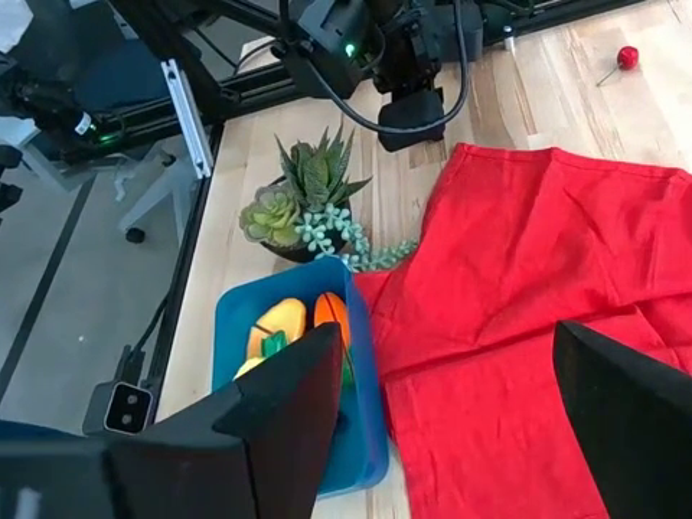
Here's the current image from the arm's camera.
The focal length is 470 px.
1. The gripper needs to line up with the red cloth located at column 623, row 247; what side-to-side move does that take?
Lining my fingers up with the red cloth located at column 623, row 247 takes a sideways move of 6.8 in right.
2. Depth reading at the red cloth located at column 623, row 247?
The red cloth located at column 623, row 247 has a depth from the camera of 15.8 in.
